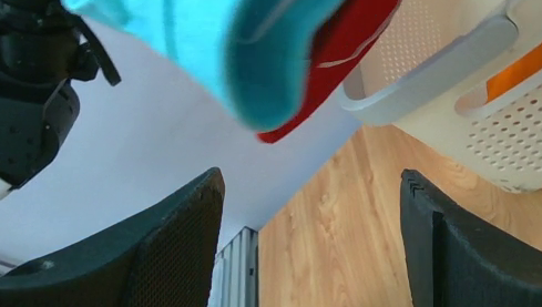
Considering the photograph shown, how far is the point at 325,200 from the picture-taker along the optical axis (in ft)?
2.305

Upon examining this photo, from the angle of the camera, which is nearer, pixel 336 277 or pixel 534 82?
pixel 534 82

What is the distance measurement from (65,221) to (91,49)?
555mm

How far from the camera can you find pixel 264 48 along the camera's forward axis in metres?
0.171

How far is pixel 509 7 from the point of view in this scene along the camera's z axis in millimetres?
242

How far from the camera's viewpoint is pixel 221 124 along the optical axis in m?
0.741

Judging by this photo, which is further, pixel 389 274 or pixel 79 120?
pixel 79 120

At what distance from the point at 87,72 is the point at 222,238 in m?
0.559

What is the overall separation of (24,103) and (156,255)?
325 mm

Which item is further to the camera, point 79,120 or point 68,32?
point 79,120

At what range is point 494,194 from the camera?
0.438 meters

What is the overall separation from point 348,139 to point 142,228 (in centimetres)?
64.3

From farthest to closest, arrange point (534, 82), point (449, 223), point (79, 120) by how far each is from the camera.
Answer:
point (79, 120) → point (534, 82) → point (449, 223)

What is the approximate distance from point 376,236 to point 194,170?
0.347 m

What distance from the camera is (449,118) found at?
0.322m

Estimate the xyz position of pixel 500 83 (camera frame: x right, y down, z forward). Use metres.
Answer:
(0.155, -0.047, 0.301)

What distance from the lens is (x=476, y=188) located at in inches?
18.12

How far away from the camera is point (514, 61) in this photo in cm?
26.7

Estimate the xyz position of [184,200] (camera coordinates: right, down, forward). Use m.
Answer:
(-0.020, 0.011, 0.116)

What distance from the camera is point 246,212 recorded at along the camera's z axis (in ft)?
2.815

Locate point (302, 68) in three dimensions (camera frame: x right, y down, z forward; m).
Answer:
(0.012, -0.032, 0.175)

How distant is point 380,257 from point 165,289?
1.558 ft

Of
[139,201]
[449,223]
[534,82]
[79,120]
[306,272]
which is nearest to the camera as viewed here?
[449,223]
